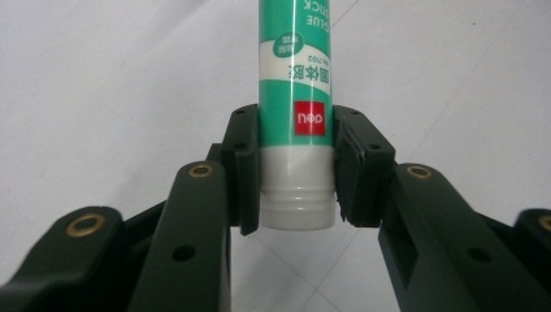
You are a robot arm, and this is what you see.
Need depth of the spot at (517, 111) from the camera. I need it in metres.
0.180
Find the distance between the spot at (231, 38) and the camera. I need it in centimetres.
18.6
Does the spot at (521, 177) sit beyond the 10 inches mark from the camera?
No.
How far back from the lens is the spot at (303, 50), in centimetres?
8.0
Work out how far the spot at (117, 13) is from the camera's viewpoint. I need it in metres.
0.188
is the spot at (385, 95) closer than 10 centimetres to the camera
No.
